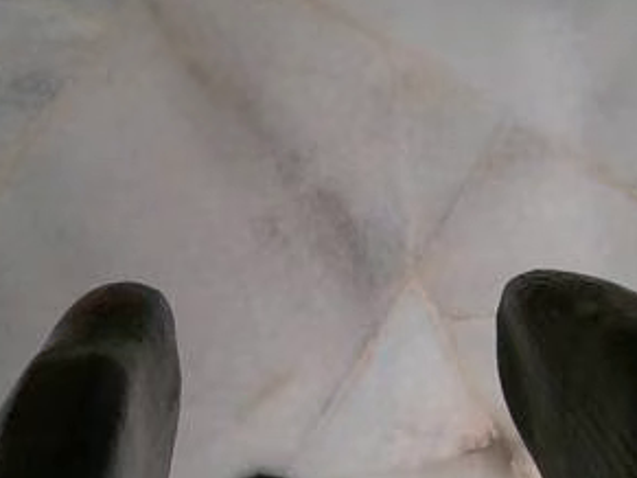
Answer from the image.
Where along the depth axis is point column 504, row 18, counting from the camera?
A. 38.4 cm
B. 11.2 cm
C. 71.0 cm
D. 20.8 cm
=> C
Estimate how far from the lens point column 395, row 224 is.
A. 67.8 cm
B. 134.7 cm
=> A
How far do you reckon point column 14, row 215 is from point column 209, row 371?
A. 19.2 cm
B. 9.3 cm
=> A
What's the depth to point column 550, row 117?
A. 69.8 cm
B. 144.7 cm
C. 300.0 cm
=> A
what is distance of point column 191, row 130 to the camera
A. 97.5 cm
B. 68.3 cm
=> B
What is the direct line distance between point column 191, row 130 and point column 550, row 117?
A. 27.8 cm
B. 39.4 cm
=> A
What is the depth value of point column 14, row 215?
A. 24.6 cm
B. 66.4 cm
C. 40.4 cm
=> B
